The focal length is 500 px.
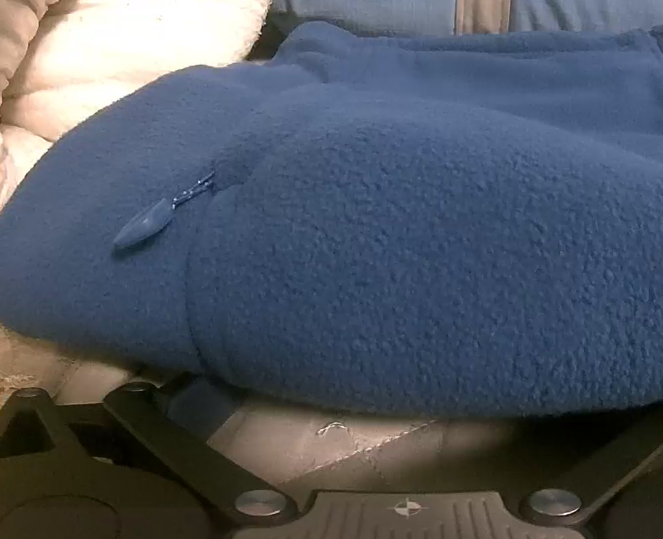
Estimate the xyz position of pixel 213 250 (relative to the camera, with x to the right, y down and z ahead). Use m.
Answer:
(-0.024, -0.004, 0.099)

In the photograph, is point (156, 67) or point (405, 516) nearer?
point (405, 516)

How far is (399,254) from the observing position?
0.087m

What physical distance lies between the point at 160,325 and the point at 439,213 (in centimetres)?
6.1

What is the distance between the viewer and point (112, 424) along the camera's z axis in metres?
0.089

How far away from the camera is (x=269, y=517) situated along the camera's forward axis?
0.061m

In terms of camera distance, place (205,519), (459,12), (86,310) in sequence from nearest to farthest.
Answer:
(205,519) < (86,310) < (459,12)

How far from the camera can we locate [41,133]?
0.717ft

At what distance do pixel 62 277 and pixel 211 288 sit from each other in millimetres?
42

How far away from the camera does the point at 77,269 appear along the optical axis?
0.106 meters

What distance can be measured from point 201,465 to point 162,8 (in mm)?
245

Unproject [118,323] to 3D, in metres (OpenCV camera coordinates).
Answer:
(-0.047, 0.012, 0.102)

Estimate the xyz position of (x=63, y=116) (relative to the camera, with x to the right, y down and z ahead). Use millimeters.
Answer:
(-137, -73, 216)

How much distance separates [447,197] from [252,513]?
0.060 m

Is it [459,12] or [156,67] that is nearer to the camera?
[156,67]

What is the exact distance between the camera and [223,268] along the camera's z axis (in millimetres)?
98

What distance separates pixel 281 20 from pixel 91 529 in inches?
14.32

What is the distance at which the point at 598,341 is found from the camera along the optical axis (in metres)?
0.076

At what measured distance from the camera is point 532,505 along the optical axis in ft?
0.190

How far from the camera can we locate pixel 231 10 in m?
0.272

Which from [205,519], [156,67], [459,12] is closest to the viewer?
[205,519]

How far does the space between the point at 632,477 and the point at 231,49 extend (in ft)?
0.966
